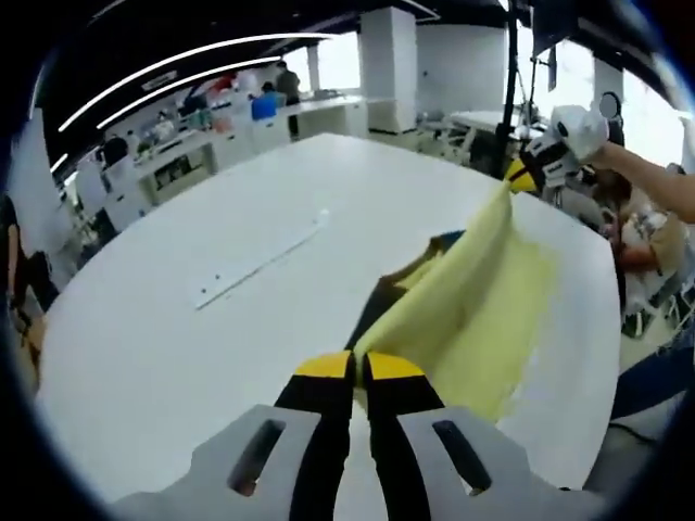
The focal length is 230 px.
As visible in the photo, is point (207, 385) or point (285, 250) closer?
point (207, 385)

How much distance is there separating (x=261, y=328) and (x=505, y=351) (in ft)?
0.955

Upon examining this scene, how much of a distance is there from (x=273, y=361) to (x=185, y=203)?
0.607 m

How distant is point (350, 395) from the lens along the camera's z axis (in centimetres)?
7.5

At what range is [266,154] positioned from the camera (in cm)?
77.7

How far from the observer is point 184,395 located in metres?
0.178

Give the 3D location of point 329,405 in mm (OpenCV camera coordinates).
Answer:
(-10, 52, 68)

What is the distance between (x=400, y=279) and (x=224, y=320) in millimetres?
244

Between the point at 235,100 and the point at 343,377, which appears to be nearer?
the point at 343,377

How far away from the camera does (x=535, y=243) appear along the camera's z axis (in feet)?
1.110

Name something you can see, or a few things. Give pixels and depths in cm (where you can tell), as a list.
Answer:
- dark template [375, 307]: 27.0 cm
- pale yellow garment [467, 299]
- thin white strip [261, 259]: 34.5 cm
- white bench [164, 337]

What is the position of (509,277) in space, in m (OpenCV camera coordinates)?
(0.216, 0.029, 0.274)

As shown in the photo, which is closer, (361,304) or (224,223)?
(361,304)

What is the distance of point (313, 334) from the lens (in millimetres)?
249

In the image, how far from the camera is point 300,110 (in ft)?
6.962

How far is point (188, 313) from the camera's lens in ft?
0.883

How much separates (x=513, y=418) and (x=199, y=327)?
1.317 feet

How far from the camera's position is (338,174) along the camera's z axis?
57.1 centimetres
